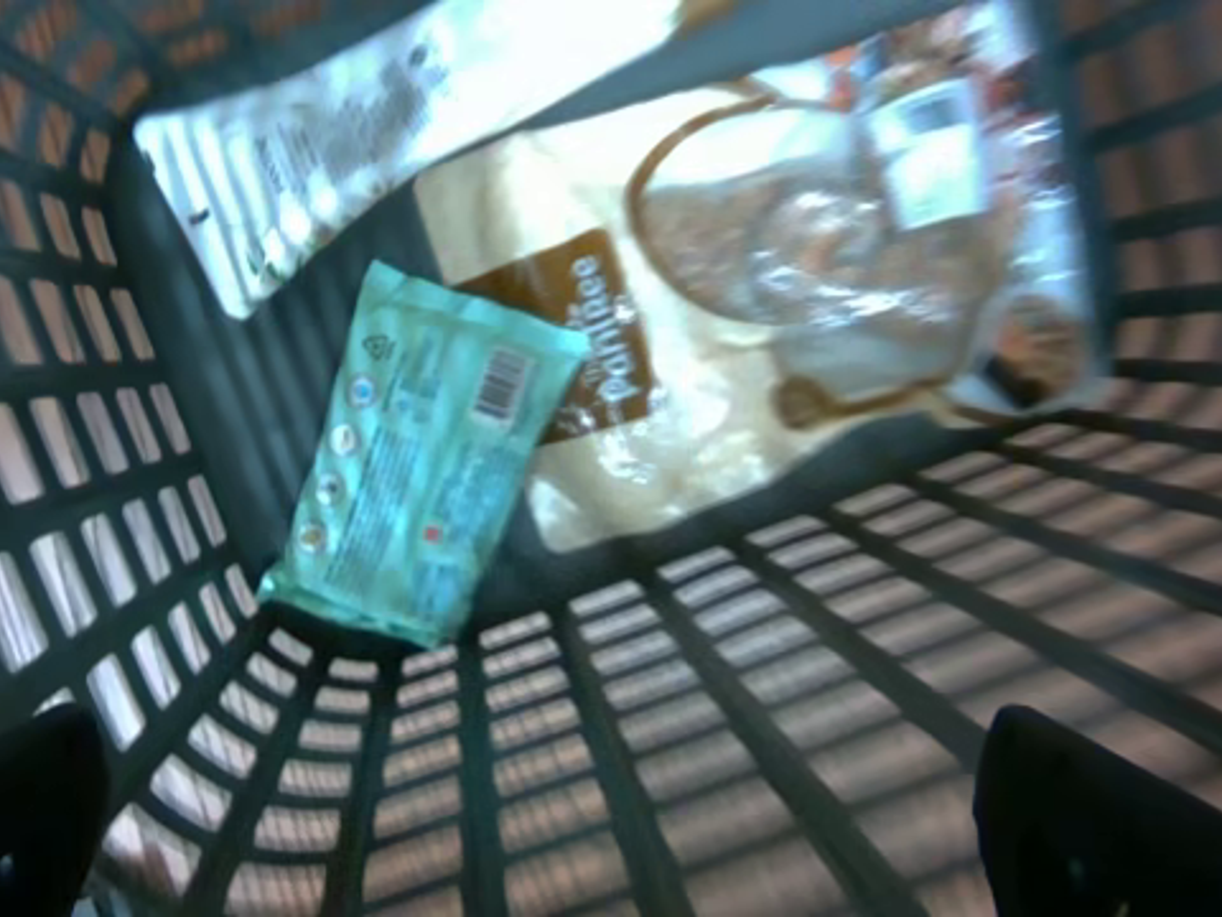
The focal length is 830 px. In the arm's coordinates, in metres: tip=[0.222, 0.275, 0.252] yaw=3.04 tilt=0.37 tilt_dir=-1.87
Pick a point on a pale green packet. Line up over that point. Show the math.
Pale green packet: at (459, 370)
Where the gripper would land: (479, 502)
Offset right in the picture: about -0.008 m
Offset up in the picture: about 0.048 m
Picture right, in the arm's axes = (cos(yaw), sin(yaw)) = (cos(3.04), sin(3.04)) = (-0.995, 0.101)
Picture up, in the arm's axes = (-sin(yaw), cos(yaw)) = (-0.101, -0.995)
Move = offset right * picture right + offset up * picture up = -0.008 * (-0.995, 0.101) + 0.048 * (-0.101, -0.995) = (0.003, -0.049) m
New position = tip + move = (0.222, 0.275) + (0.003, -0.049) = (0.225, 0.226) m
Distance to move = sqrt(0.003^2 + (-0.049)^2) = 0.049 m
Lined up already (within 0.02 m)? 0.049 >= 0.02, so no
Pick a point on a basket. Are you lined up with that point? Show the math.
Basket: at (11, 434)
Where the gripper would land: (479, 502)
Offset right in the picture: about -0.121 m
Offset up in the picture: about 0.029 m
Picture right, in the arm's axes = (cos(yaw), sin(yaw)) = (cos(3.04), sin(3.04)) = (-0.995, 0.101)
Picture up, in the arm's axes = (-sin(yaw), cos(yaw)) = (-0.101, -0.995)
Move = offset right * picture right + offset up * picture up = -0.121 * (-0.995, 0.101) + 0.029 * (-0.101, -0.995) = (0.117, -0.041) m
New position = tip + move = (0.222, 0.275) + (0.117, -0.041) = (0.339, 0.234) m
Distance to move = sqrt(0.117^2 + (-0.041)^2) = 0.124 m
Lined up (within 0.02 m)? 0.124 >= 0.02, so no
